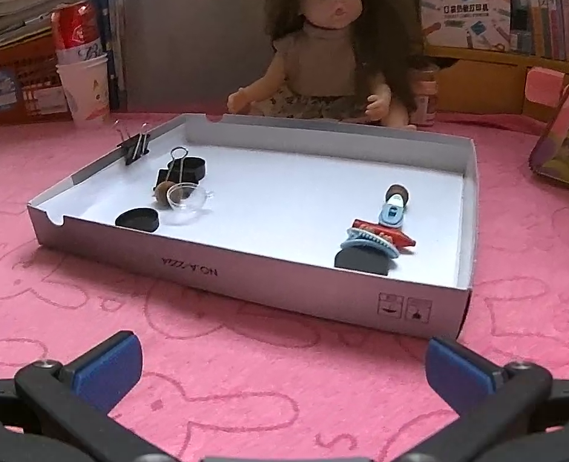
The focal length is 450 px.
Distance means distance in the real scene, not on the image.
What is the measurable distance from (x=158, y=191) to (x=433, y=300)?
0.768 feet

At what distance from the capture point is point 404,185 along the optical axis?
0.370 metres

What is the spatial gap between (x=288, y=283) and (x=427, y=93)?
0.354m

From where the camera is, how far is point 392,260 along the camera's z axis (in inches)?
11.03

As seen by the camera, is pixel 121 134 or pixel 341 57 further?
pixel 121 134

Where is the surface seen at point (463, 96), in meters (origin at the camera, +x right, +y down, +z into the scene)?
(0.226, -0.170, 0.521)

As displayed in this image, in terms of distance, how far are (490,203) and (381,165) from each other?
0.109m

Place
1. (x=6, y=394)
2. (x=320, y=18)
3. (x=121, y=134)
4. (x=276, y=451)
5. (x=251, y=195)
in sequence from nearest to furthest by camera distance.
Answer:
1. (x=6, y=394)
2. (x=276, y=451)
3. (x=251, y=195)
4. (x=320, y=18)
5. (x=121, y=134)

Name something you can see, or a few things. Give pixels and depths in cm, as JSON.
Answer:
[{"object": "doll", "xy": [330, 49], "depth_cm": 46.9}, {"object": "tray", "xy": [233, 276], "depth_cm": 24.4}]

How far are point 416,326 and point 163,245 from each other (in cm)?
14.6

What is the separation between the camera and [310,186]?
0.376m

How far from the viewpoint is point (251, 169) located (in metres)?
0.412

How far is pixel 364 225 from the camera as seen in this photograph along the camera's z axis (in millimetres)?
299

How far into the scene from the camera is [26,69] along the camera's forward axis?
624mm

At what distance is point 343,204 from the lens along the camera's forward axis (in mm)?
348

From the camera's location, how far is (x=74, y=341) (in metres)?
0.226

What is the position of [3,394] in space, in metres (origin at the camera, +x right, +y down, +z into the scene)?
(-0.059, 0.034, 0.077)

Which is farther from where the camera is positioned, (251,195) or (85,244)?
(251,195)
